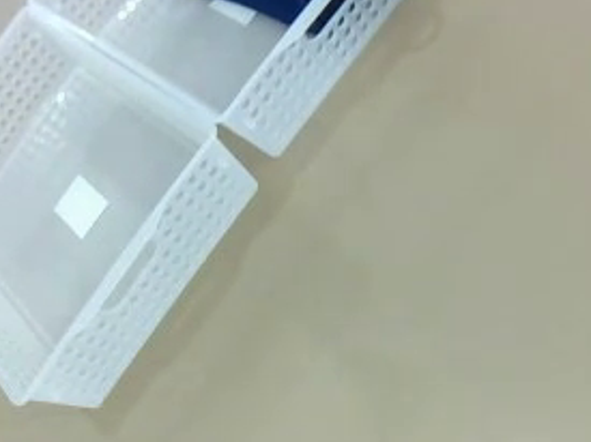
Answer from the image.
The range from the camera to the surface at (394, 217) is 47.0 cm.
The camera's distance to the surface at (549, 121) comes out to 44.5 cm.
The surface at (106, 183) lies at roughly 60.2 cm from the camera.
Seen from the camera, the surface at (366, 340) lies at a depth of 44.7 cm.
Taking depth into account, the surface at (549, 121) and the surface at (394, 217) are 11.0 cm apart.
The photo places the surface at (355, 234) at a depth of 47.8 cm.
